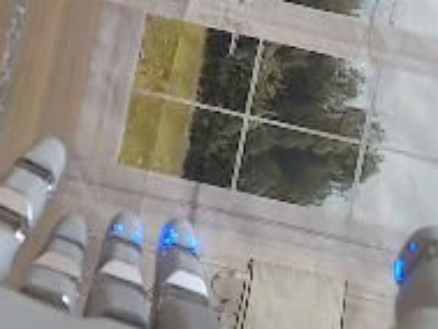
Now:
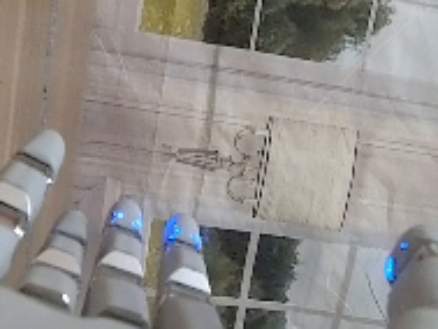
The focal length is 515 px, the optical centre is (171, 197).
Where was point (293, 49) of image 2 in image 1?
[276, 191]
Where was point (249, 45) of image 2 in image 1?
[230, 184]
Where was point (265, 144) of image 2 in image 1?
[245, 288]
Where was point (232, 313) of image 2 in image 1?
out of view
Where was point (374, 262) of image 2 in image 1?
out of view
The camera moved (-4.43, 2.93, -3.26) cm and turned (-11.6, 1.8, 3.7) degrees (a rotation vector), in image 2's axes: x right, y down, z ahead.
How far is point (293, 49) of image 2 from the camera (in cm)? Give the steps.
In image 1: (276, 191)
Lens distortion: small, but non-square pixels can throw off triangulation
Depth by eye ≈ 57.7 cm
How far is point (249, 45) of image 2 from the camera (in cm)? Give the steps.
In image 1: (230, 184)
Lens distortion: small, but non-square pixels can throw off triangulation
Depth by eye ≈ 57.3 cm
